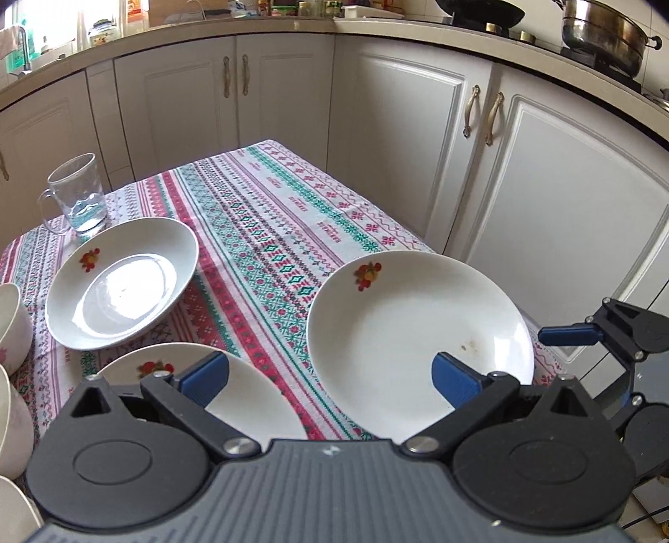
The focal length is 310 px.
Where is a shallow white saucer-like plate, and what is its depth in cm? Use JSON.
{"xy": [249, 402], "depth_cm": 18.9}
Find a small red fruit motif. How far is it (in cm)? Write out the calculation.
Position in the image: (366, 274)
Edge pixels: (356, 284), (378, 262)
Size in the image = sqrt((378 - 356)**2 + (284 - 262)**2) = 31 px
Physical size ~ 2.8 cm
Depth = focal length * physical size / size in the image = 310 * 2.8 / 31 = 28.0 cm
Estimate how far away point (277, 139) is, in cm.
105.2
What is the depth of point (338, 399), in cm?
18.3
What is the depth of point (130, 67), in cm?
58.3
